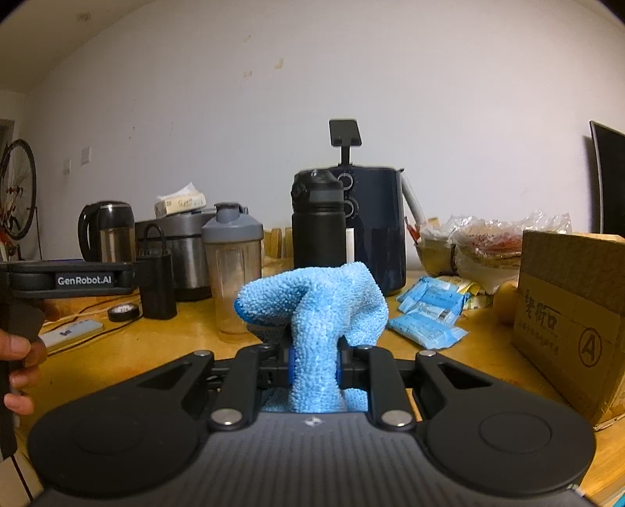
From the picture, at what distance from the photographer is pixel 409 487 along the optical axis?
0.036m

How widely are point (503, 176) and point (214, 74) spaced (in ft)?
4.203

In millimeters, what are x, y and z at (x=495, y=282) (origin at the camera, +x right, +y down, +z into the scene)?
(350, 36, 470)

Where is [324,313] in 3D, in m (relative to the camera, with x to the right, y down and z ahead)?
(0.005, 0.019, 0.109)

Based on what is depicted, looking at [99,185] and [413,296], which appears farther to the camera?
[99,185]

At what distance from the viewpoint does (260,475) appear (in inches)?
1.57

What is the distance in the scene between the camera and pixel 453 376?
0.076 meters

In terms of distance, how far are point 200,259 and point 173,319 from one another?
170mm

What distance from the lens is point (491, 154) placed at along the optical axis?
90.1cm

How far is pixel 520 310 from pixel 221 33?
1.502 metres

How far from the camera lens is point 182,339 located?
0.426 meters

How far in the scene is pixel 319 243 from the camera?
375 mm

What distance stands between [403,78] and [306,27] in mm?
474

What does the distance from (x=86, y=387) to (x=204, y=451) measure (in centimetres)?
35.1

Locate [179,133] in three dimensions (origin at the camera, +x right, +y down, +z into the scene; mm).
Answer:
(-585, -576, 1101)

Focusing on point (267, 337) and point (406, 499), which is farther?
point (267, 337)

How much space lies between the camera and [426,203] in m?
0.984

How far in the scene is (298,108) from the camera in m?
1.005

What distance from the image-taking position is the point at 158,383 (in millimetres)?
70

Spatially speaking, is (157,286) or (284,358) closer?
(284,358)

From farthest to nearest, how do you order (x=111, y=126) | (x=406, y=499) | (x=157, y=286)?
(x=111, y=126)
(x=157, y=286)
(x=406, y=499)

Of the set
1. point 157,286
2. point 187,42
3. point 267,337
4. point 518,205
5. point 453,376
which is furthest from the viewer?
point 187,42

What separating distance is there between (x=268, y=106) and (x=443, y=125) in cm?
68.2
